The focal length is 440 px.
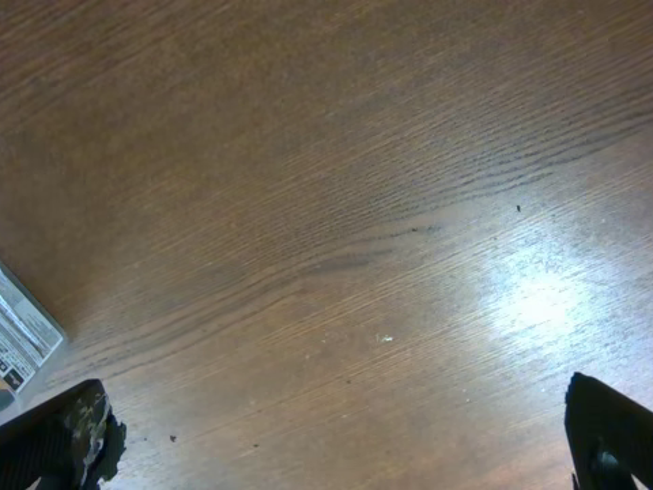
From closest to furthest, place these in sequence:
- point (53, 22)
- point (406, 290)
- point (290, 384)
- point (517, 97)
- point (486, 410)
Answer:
point (53, 22) → point (517, 97) → point (406, 290) → point (290, 384) → point (486, 410)

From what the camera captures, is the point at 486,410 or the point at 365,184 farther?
the point at 486,410

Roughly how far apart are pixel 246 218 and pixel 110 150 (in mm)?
88

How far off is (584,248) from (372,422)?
198mm

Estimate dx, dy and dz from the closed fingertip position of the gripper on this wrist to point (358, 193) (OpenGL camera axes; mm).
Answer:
(21, 66, -179)

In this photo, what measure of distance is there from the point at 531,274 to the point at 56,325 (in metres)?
0.320

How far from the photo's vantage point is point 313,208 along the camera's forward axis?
0.905ft

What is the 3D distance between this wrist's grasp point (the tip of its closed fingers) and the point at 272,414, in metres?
0.255

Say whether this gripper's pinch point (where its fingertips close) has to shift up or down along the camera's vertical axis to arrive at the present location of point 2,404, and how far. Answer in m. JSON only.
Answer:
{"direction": "down", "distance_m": 0.047}

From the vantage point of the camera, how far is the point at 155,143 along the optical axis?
25.4 centimetres

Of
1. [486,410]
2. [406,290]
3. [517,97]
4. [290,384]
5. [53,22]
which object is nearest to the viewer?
[53,22]

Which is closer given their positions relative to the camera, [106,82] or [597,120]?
[106,82]

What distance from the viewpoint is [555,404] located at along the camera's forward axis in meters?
0.347

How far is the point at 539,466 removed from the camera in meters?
0.369

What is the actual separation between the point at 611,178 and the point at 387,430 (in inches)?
9.40

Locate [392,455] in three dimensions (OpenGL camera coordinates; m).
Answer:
(0.053, -0.168, -0.353)

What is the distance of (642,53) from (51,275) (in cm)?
38.5

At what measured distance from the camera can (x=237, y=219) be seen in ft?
0.901

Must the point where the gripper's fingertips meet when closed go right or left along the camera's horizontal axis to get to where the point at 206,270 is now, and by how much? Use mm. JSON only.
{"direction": "left", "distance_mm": 77}

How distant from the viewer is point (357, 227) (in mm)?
282

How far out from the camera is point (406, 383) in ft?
1.077

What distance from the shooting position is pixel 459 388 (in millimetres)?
334

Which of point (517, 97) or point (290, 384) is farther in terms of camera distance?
point (290, 384)

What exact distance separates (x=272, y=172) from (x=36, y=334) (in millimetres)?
173

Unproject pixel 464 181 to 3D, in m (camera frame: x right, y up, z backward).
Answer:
(0.086, 0.040, -0.276)

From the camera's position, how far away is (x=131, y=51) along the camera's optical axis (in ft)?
0.776

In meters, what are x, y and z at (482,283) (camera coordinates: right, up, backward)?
(0.107, -0.027, -0.303)
